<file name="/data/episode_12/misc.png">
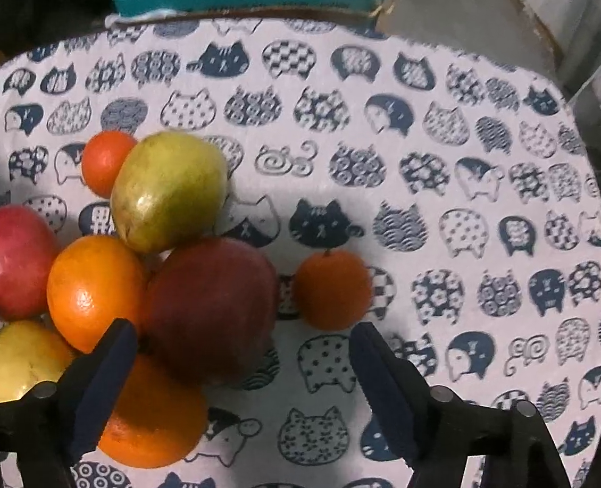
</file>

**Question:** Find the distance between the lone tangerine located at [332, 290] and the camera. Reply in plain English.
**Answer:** Looking through the camera, the lone tangerine located at [332, 290] is about 167 mm away.

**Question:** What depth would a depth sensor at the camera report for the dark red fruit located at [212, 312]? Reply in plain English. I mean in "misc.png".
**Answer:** From where the picture was taken, the dark red fruit located at [212, 312] is about 129 mm away.

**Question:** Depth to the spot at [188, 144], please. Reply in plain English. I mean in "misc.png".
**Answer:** The z-distance from the camera to the spot at [188, 144] is 155 mm.

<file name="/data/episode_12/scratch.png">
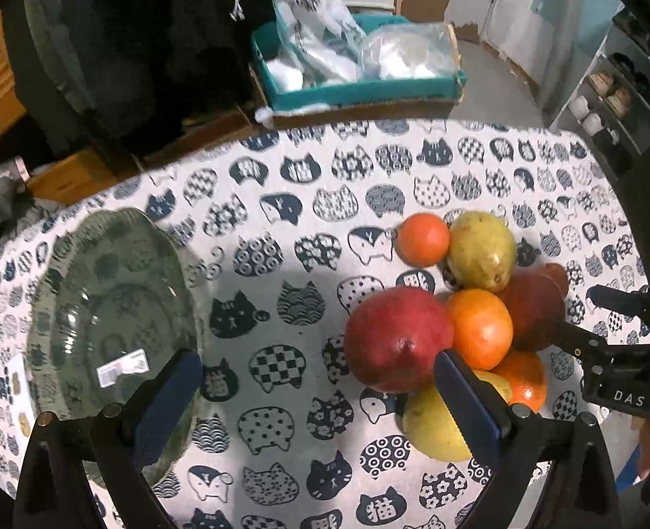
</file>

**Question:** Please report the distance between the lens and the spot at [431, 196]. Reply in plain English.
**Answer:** The spot at [431, 196] lies at roughly 272 mm from the camera.

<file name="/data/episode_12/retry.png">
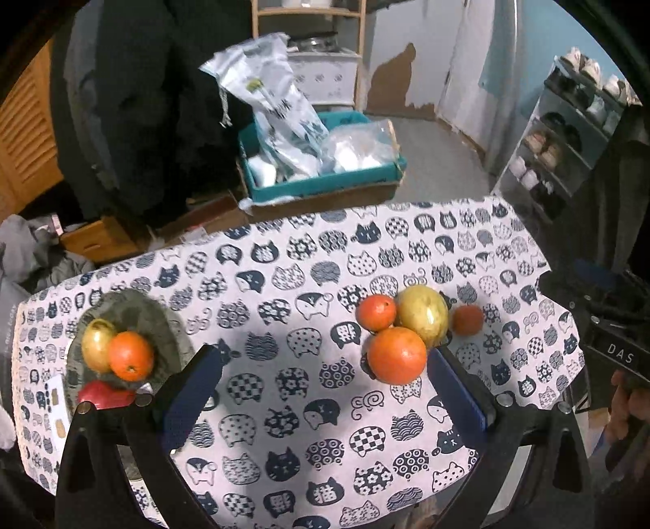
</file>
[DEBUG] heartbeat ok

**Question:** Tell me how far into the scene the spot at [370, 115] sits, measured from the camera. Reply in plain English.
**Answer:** Measured from the camera, the spot at [370, 115] is 1435 mm away.

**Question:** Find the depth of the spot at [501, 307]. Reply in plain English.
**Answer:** The camera is separated from the spot at [501, 307] by 329 mm.

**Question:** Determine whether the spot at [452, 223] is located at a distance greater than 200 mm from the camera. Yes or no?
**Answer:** yes

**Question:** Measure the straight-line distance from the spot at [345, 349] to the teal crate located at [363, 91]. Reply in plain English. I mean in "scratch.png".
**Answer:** From the spot at [345, 349] to the teal crate located at [363, 91] it is 376 mm.

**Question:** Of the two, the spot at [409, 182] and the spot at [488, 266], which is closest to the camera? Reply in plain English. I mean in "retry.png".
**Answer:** Depth-wise, of the spot at [409, 182] and the spot at [488, 266], the nearer is the spot at [488, 266].

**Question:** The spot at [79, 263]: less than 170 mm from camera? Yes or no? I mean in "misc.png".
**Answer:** yes

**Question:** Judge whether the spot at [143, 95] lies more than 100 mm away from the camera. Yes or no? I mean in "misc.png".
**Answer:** yes

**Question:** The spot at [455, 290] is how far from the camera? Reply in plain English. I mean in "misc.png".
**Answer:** The range from the camera to the spot at [455, 290] is 209 mm.

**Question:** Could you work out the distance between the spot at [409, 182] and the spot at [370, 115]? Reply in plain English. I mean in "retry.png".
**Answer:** Going straight from the spot at [409, 182] to the spot at [370, 115] covers 759 mm.

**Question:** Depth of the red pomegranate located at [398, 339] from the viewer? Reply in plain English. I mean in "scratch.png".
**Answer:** The depth of the red pomegranate located at [398, 339] is 156 mm.

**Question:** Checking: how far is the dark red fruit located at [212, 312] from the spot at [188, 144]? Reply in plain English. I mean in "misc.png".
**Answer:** The real-world distance between the dark red fruit located at [212, 312] and the spot at [188, 144] is approximately 86 mm.

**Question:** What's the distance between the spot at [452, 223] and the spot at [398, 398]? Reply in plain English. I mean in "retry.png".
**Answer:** The spot at [398, 398] lies at a distance from the spot at [452, 223] of about 305 mm.

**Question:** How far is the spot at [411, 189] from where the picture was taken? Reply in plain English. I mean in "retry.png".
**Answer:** The estimated depth of the spot at [411, 189] from the camera is 1034 mm.

